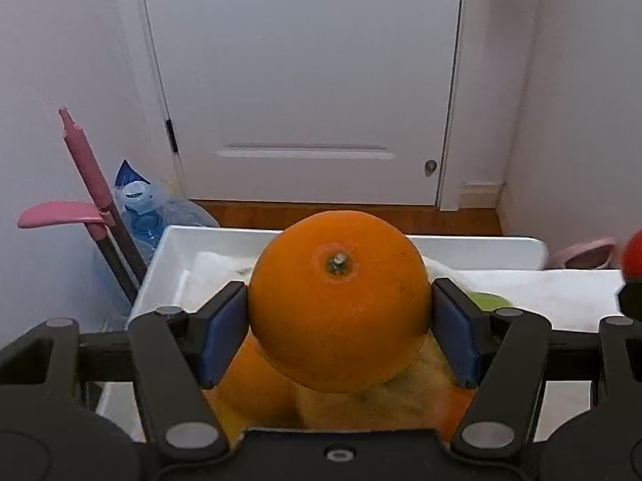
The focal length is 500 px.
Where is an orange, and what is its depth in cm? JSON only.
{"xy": [338, 301], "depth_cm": 13.2}
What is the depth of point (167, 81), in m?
1.277
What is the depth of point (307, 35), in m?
1.185
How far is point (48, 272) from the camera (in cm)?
88.1
